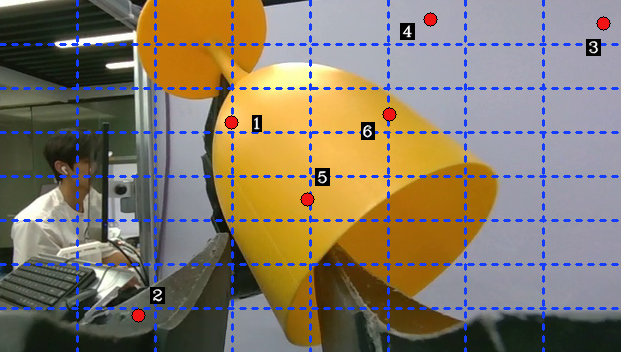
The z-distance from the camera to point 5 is 11.7 cm.
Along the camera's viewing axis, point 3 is 71.7 cm out.
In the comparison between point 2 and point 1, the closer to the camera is point 2.
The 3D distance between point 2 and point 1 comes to 9.3 cm.
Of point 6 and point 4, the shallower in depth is point 6.
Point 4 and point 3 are 27.1 cm apart.
